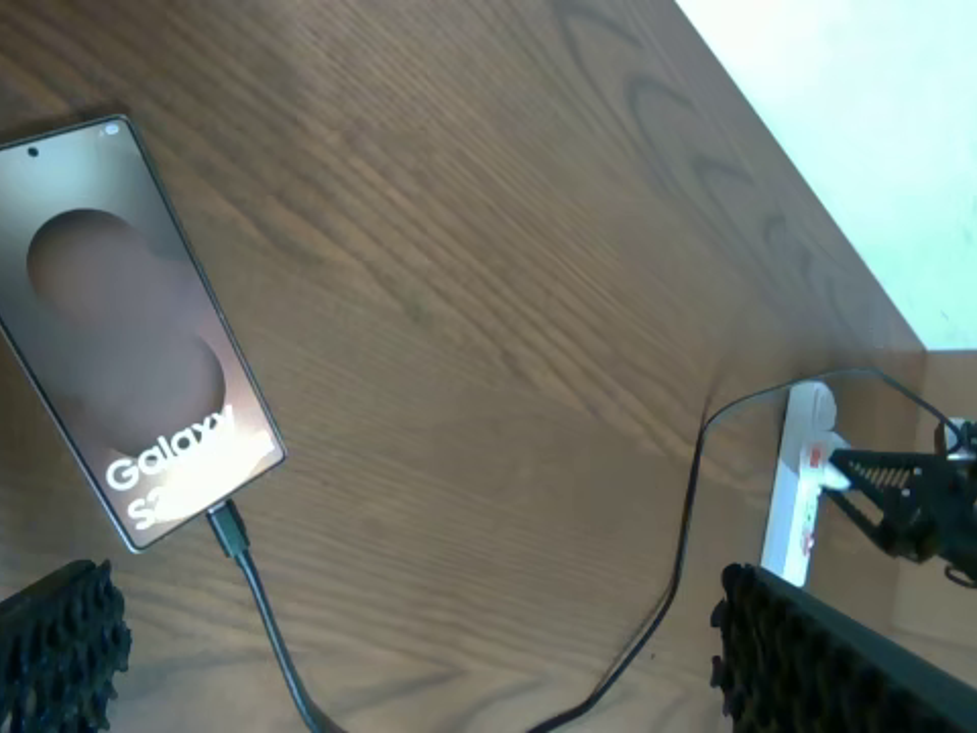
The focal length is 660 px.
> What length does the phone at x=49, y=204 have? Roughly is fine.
My estimate is 0.16 m.
